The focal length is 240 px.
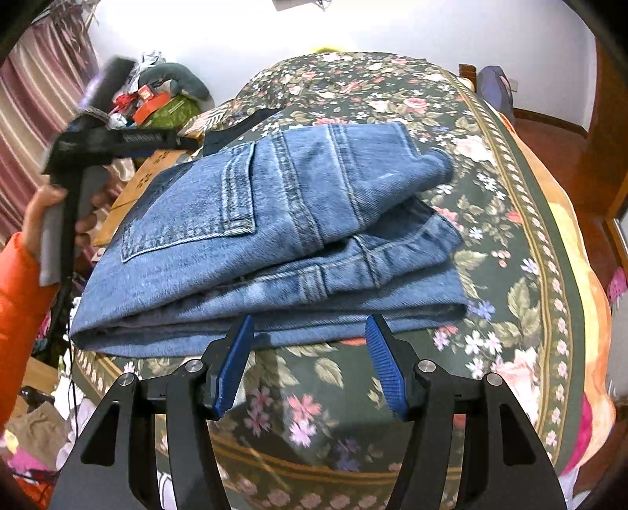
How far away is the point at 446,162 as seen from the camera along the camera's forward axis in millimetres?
121

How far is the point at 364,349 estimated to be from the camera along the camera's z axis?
5.03 inches

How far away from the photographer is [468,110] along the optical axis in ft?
0.89

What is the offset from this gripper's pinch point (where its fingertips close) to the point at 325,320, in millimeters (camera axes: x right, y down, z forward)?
(8, -4, 0)

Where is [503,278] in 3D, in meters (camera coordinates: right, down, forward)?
(0.156, 0.014, 0.147)

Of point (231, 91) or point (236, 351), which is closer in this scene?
point (236, 351)

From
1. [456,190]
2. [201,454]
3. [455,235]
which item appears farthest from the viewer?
[456,190]

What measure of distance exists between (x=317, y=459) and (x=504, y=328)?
147 millimetres

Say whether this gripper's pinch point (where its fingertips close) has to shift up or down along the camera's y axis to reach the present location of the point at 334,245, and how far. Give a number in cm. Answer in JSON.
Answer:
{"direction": "up", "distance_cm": 4.4}

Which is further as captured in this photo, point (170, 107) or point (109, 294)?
point (170, 107)

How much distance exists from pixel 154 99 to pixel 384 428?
1.79 meters

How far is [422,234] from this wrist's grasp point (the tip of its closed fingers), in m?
0.09

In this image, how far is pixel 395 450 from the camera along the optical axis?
0.09 metres

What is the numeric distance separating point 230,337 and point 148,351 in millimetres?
84

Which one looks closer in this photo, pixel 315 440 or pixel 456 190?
pixel 315 440

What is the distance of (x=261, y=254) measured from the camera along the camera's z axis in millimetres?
118

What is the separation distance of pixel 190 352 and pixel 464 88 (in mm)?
580

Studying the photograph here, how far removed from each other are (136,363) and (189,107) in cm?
185.0

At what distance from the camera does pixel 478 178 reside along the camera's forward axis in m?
0.21

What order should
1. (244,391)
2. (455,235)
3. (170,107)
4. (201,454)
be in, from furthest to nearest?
(170,107) > (455,235) > (244,391) > (201,454)

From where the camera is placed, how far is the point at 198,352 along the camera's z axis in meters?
0.12

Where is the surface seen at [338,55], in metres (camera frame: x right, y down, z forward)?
(0.094, -0.635, 0.549)

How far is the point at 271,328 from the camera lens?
13.0 cm

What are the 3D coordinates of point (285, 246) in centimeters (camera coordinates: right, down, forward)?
(-1.1, -0.7, 12.0)

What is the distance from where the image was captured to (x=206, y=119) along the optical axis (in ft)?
3.01

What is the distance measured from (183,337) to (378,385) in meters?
0.12

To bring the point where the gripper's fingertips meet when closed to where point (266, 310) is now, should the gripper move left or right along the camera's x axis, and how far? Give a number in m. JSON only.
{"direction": "left", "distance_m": 0.022}
